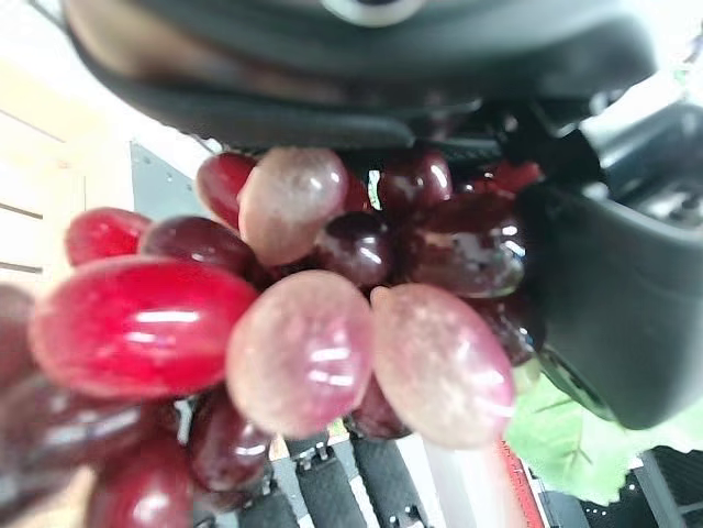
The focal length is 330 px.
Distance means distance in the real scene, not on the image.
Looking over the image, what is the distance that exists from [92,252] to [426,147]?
8.6 centimetres

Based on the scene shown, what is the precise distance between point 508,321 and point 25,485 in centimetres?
9.4

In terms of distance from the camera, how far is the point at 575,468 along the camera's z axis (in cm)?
12.5

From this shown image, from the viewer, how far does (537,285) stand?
7.3 cm

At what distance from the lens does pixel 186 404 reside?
0.261ft

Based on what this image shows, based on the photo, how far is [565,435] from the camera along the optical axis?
0.392 feet

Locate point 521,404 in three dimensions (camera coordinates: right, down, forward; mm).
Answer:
(53, 45, 114)

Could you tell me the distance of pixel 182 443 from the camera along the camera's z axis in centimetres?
6.8

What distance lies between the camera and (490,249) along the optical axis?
0.07 meters

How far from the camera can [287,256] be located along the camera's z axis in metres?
0.07

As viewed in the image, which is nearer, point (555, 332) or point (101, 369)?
point (101, 369)

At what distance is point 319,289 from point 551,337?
54 millimetres

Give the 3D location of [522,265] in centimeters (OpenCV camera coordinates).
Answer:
(3.2, -0.1, 6.9)

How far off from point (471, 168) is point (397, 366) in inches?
1.95

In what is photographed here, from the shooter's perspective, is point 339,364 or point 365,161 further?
point 365,161

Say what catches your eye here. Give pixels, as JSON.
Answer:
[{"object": "grapes", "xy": [298, 330]}]

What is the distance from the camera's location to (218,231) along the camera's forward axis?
70mm
